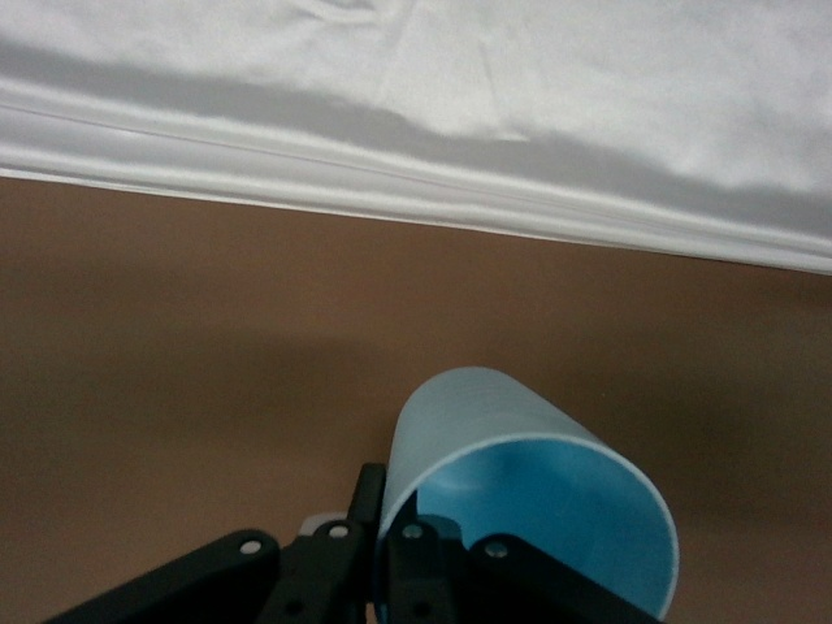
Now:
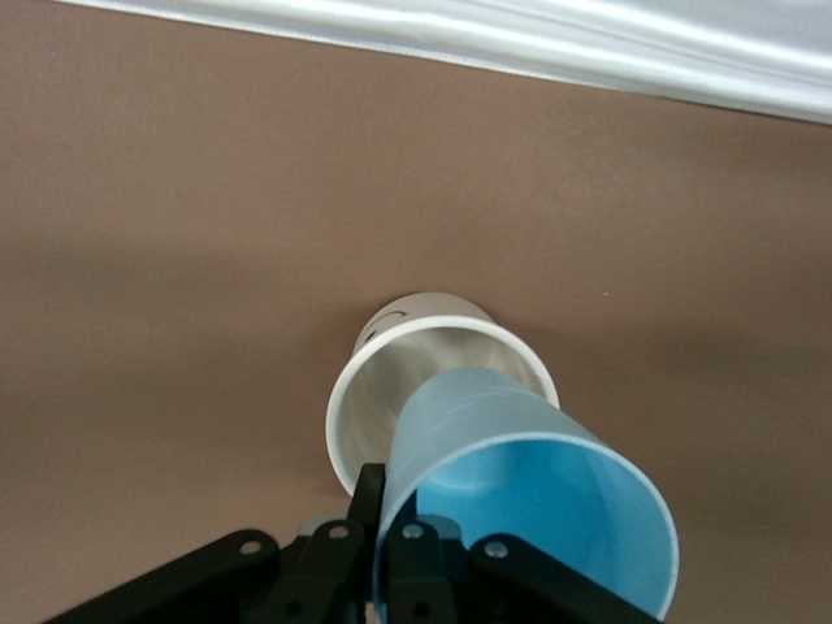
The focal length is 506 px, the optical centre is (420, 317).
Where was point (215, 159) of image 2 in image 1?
[304, 306]
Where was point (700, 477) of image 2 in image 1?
[683, 533]
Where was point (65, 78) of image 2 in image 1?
[191, 251]
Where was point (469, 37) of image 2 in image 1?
[498, 215]
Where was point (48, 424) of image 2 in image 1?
[165, 513]
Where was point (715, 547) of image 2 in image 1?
[699, 589]
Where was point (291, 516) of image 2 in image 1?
hidden
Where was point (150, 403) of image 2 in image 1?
[247, 494]
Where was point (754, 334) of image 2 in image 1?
[719, 420]
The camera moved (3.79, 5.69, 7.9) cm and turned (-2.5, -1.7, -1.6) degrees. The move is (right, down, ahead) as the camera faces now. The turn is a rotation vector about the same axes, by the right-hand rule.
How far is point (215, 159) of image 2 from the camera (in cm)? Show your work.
In image 1: (304, 306)
Lens distortion: small
Without the rotation = (304, 306) rotated by (2.5, 1.7, 1.6) degrees = (320, 281)
Parallax in y = 281 - 159 = 122 px
Pixels from centre = 281 - 317 = -36 px
Depth = (focal length * move down - pixels from centre * move ahead) / parallax = (506 * 5.69 - (-36) * 7.9) / 122 = (2879.14 - (-284.4)) / 122 = 3163.54 / 122 = 25.9 cm
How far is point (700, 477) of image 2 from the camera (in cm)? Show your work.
In image 1: (683, 533)
Lens distortion: small
Without the rotation = (683, 533) rotated by (2.5, 1.7, 1.6) degrees = (692, 518)
Parallax in y = 518 - 477 = 41 px
Pixels from centre = 518 - 317 = 201 px
Depth = (focal length * move down - pixels from centre * move ahead) / parallax = (506 * 5.69 - 201 * 7.9) / 41 = (2879.14 - 1587.9) / 41 = 1291.24 / 41 = 31.5 cm
